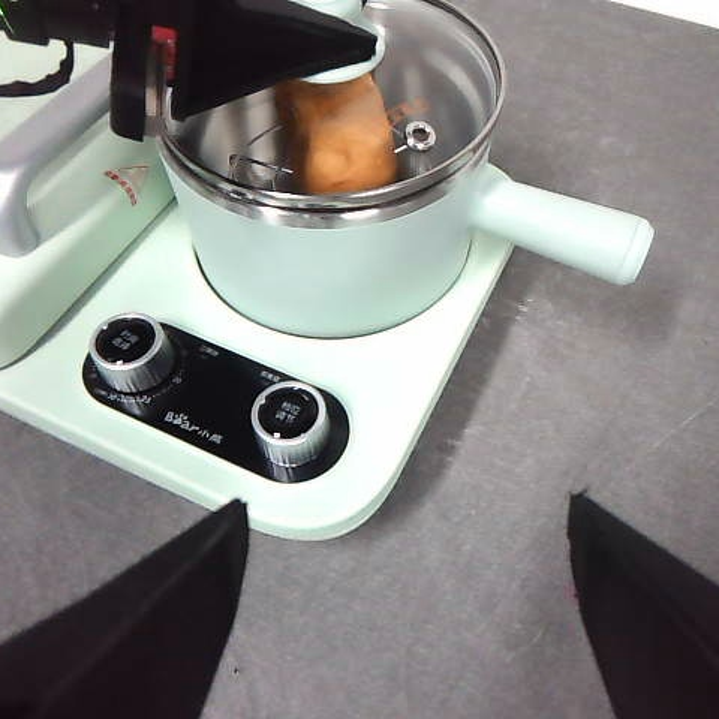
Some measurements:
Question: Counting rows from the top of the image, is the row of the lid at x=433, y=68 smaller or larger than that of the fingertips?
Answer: smaller

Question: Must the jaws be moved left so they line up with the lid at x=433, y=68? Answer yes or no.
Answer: no

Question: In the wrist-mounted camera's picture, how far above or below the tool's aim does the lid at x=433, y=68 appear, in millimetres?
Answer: up: 84

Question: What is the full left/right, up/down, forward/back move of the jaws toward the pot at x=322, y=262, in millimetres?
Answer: left: 37, then up: 5, then forward: 183

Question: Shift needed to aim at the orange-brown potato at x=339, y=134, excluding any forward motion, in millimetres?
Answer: left: 31, then up: 56

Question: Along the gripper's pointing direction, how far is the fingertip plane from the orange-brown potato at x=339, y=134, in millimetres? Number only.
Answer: 219

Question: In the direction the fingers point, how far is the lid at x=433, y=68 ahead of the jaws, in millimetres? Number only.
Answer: 256

